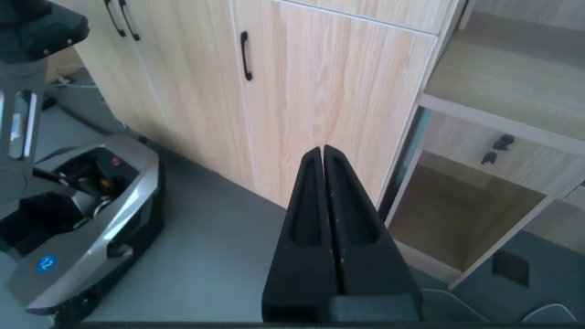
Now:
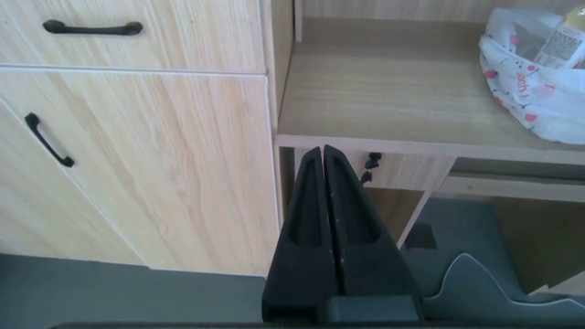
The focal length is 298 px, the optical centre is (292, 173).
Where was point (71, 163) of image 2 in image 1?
[250, 78]
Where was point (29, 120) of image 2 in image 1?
[242, 36]
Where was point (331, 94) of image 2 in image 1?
[481, 77]
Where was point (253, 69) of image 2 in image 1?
[429, 29]
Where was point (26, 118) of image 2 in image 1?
[240, 34]
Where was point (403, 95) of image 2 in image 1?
[558, 95]
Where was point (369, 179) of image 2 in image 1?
[491, 161]
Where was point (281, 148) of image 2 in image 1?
[418, 108]
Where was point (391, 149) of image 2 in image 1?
[529, 135]
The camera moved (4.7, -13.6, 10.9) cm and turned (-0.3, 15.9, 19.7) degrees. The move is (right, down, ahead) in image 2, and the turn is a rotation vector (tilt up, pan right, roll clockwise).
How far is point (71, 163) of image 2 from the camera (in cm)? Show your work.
In image 1: (250, 78)
Lens distortion: small
With the camera's turn undone = (250, 78) rotated by (0.3, -15.9, -19.7) degrees = (127, 104)
Disparity in y = 104 - 163 = -59 px
Pixels from centre = 104 - 173 = -69 px
Depth = (focal length · move down - pixels from centre · move ahead) / disparity = (298 · (-13.6) - (-69) · 10.9) / (-59) = (-4052.8 - (-752.1)) / (-59) = -3300.7 / (-59) = 55.9 cm
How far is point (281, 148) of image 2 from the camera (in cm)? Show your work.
In image 1: (418, 108)
Lens distortion: small
With the camera's turn undone = (418, 108) rotated by (0.3, -15.9, -19.7) degrees = (303, 88)
Disparity in y = 88 - 148 = -60 px
Pixels from centre = 88 - 173 = -85 px
Depth = (focal length · move down - pixels from centre · move ahead) / disparity = (298 · (-13.6) - (-85) · 10.9) / (-60) = (-4052.8 - (-926.5)) / (-60) = -3126.3 / (-60) = 52.1 cm
